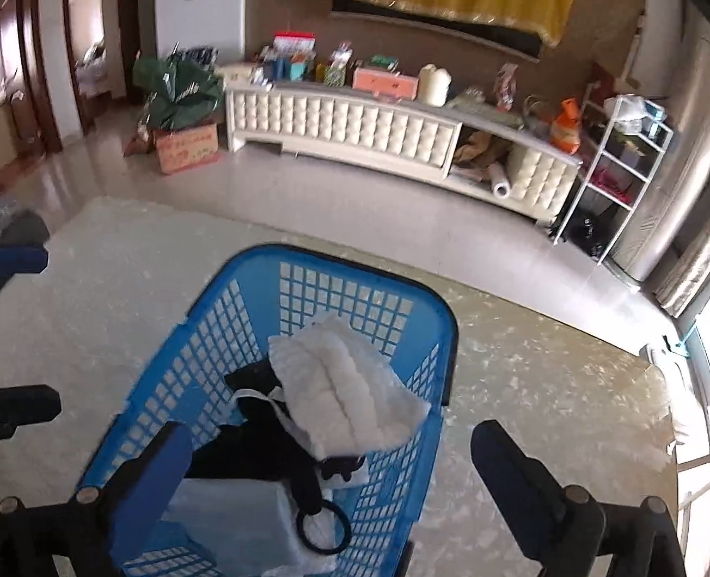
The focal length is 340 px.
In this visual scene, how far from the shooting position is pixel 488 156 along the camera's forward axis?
1542 mm

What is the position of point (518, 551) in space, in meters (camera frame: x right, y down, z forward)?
(0.165, 0.244, 0.217)

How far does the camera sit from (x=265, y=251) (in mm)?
232

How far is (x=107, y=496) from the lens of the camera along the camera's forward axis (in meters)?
0.054

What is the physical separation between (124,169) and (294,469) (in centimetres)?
194.0

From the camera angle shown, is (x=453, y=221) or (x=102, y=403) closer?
(x=102, y=403)

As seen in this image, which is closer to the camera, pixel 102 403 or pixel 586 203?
pixel 102 403

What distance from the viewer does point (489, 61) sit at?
4.106 feet

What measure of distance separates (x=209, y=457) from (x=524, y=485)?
190mm

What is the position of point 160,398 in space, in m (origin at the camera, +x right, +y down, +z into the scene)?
(-0.114, 0.062, 0.164)

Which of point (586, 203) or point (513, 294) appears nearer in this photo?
point (513, 294)

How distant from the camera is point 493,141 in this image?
1.507 m

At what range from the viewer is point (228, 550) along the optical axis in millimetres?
157

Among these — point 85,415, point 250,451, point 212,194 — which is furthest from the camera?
point 212,194

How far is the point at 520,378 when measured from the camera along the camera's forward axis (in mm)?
360

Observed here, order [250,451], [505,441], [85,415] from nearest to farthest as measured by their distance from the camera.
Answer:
[505,441]
[250,451]
[85,415]

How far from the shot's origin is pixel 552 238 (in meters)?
1.434

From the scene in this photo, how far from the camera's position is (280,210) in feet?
4.091

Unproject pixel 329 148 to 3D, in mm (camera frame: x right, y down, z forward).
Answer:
(-115, -672, 1502)

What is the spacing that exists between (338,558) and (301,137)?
5.325ft

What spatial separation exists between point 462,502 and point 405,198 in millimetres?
1322

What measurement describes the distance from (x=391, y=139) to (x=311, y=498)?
1.485 m

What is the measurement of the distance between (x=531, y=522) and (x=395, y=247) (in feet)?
3.746
